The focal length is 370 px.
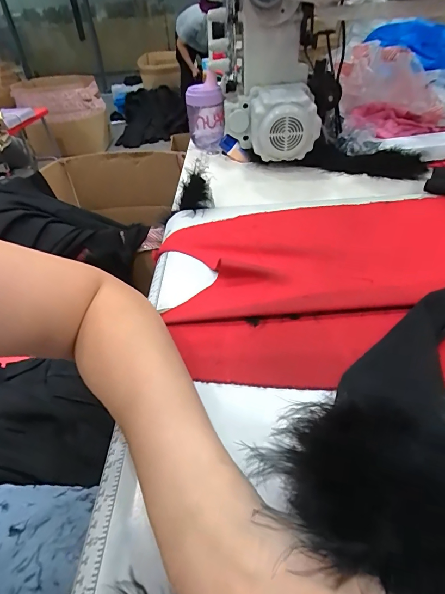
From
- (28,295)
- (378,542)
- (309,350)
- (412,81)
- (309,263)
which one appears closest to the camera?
(378,542)

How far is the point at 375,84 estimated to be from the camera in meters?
0.792

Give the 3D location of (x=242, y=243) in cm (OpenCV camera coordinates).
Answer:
(2.6, -7.0, 47.1)

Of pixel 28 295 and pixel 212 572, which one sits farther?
pixel 28 295

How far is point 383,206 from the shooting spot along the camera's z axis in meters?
0.540

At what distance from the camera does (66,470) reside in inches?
20.18

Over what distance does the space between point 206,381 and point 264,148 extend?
482mm

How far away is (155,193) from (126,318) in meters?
1.324

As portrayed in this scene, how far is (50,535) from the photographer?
1.063 ft

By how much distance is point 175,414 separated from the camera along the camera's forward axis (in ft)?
0.744

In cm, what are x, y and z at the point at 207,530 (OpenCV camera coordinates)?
(-0.7, 11.0, 17.9)

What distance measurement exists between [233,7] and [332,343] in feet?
2.107

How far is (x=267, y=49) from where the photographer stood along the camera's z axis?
2.186 feet

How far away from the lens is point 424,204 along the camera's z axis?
1.752 ft

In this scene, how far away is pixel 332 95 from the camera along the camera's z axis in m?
0.674

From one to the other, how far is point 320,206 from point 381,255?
0.138 m

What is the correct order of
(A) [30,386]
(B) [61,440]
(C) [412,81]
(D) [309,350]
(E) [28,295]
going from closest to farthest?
(E) [28,295]
(D) [309,350]
(B) [61,440]
(A) [30,386]
(C) [412,81]

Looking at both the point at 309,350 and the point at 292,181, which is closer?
the point at 309,350

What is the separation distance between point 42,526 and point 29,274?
0.230m

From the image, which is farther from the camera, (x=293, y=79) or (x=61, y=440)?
(x=293, y=79)

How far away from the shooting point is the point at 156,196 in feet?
4.969

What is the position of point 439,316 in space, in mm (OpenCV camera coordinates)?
(201, 17, 346)

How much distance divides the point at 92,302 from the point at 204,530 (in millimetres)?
185
